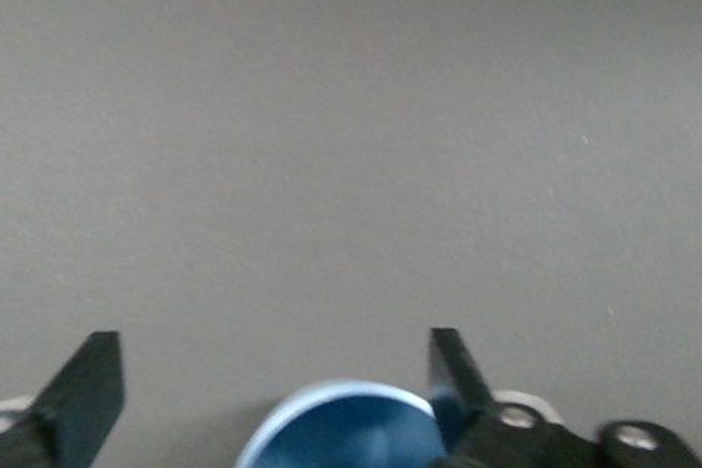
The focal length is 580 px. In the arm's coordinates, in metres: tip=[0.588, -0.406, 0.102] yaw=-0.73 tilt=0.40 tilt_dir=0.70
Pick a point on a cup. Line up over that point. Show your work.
Cup: at (339, 452)
Going straight down, the gripper lands at: (278, 358)
Gap right in the image ≈ 0.028 m
Gap up in the image ≈ -0.040 m
Image right, in the arm's axes = (cos(yaw), sin(yaw)) = (cos(-0.73), sin(-0.73)) = (0.745, -0.667)
Image up, in the arm's axes = (-sin(yaw), cos(yaw)) = (0.667, 0.745)
Move = gap right · image right + gap up · image up = 0.028 · (0.745, -0.667) + (-0.040) · (0.667, 0.745) = (-0.006, -0.048) m
Goal = tip + move = (0.588, -0.406) + (-0.006, -0.048) = (0.582, -0.454) m
Length of the move = √((-0.006)² + (-0.048)²) = 0.048 m
Lined up to begin with (within 0.02 m)? 0.048 ≥ 0.02, so no
